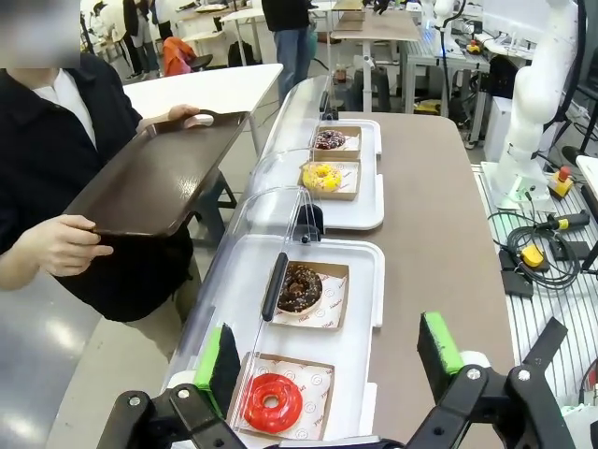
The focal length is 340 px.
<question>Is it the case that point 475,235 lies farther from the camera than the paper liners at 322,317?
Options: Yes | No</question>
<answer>Yes</answer>
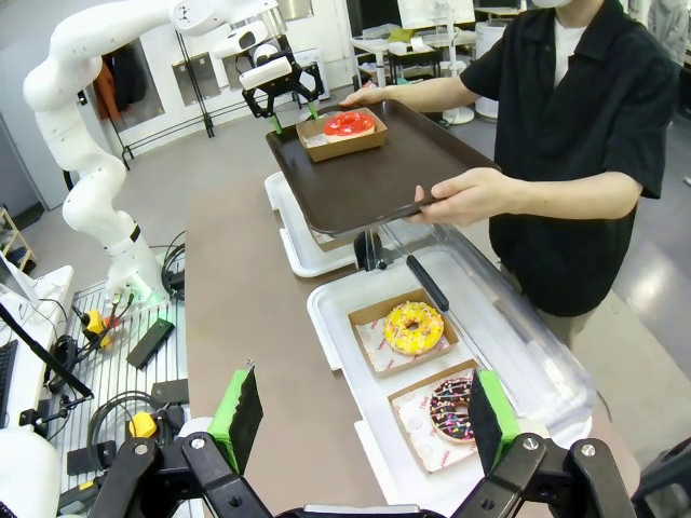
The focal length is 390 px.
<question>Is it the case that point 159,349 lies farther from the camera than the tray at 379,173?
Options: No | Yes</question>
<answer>Yes</answer>
